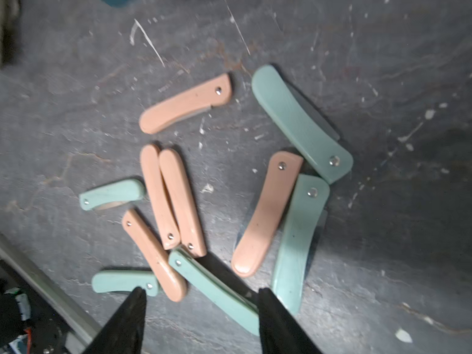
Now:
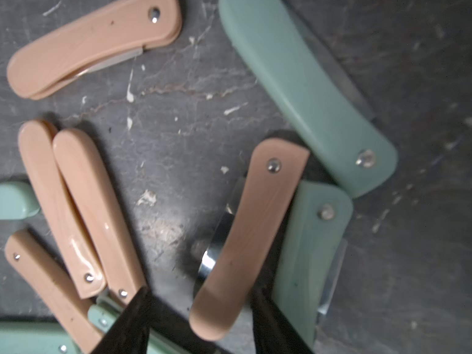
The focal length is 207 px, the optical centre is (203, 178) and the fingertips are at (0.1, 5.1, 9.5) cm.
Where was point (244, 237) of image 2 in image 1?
[265, 208]
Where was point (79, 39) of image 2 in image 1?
[178, 103]
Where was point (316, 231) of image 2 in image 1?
[306, 204]
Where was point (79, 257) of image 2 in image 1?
[166, 223]
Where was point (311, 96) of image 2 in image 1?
[302, 128]
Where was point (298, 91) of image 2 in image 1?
[294, 126]
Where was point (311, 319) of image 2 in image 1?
[304, 257]
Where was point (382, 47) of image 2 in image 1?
[343, 101]
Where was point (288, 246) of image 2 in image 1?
[290, 213]
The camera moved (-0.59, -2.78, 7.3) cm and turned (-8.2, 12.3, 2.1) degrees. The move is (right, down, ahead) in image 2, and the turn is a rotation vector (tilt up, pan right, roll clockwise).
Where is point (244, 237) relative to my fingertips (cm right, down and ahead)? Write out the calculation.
In image 1: (265, 208)
Lens distortion: small
Corrected for the turn = (265, 208) rotated by (8.2, -12.3, -2.1) degrees = (219, 176)
Shift in y = 176 - 237 = -61 px
Pixels from centre = 176 - 178 = -2 px
Depth = (focal length * move down - pixels from centre * move ahead) / shift = (207 * (-2.78) - (-2) * 7.3) / (-61) = (-575.46 - (-14.6)) / (-61) = -560.86 / (-61) = 9.2 cm
Right of the camera ~ 1.8 cm
Down from the camera ~ 2.4 cm
From the fingertips = (right, down, depth) - fingertips = (1.8, 2.4, 9.2) - (0.1, 5.1, 9.5) = (1.7, -2.7, -0.3) cm
If I closed now, would that point be between the fingertips? no
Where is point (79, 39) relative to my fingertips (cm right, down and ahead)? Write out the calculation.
In image 1: (178, 103)
Lens distortion: small
Corrected for the turn = (178, 103) rotated by (8.2, -12.3, -2.1) degrees = (124, 64)
Shift in x = 124 - 79 = 45 px
Pixels from centre = 124 - 203 = -79 px
Depth = (focal length * move right - pixels from centre * move ahead) / shift = (207 * (-0.59) - (-79) * 7.3) / 45 = (-122.13 - (-576.7)) / 45 = 454.57 / 45 = 10.1 cm
Right of the camera ~ -6.1 cm
Down from the camera ~ -6.3 cm
From the fingertips = (right, down, depth) - fingertips = (-6.1, -6.3, 10.1) - (0.1, 5.1, 9.5) = (-6.2, -11.4, 0.6) cm
If I closed now, would that point be between the fingertips? no
